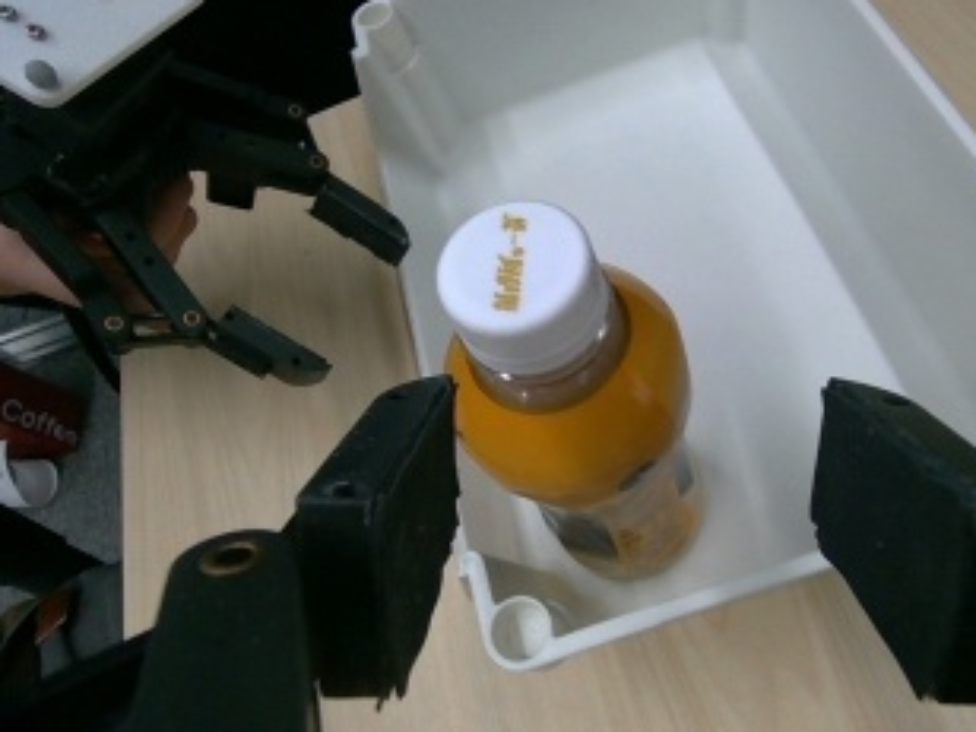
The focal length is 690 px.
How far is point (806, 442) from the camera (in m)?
0.269
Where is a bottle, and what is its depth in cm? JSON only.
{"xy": [568, 356], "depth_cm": 13.0}
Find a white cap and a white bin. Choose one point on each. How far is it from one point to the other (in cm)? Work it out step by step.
White cap: at (521, 280), depth ≈ 12.2 cm
White bin: at (730, 122), depth ≈ 34.9 cm
Offset in the image plane ≈ 14.3 cm
Depth offset = 34.9 − 12.2 = 22.7 cm
Straight-line distance = √(offset in the image plane² + depth offset²) = √(14.3² + 22.7²) = 26.8 cm
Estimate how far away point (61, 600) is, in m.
0.419
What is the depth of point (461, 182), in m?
0.365
